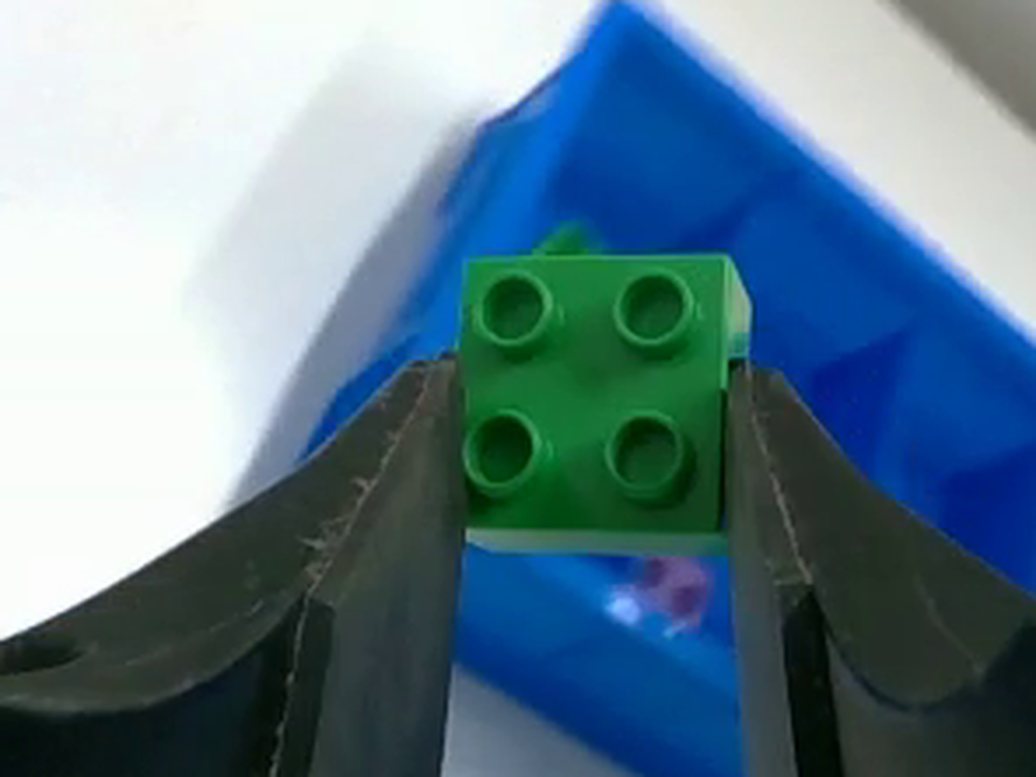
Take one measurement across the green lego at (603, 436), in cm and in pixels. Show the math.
Real size ≈ 3.2 cm
Opposite edges: (603, 257), (603, 547)
Size in the image = 547 − 257 = 290 px
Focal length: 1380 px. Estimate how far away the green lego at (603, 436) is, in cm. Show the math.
Distance from the camera = focal length × real size ÷ size in the image = 1380 × 3.2 ÷ 290 = 15.2 cm
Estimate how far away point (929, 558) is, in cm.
9.0
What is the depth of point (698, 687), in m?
0.364
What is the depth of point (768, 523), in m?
0.110
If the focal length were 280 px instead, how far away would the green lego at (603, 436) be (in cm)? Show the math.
Distance from the camera = focal length × real size ÷ size in the image = 280 × 3.2 ÷ 290 = 3.1 cm
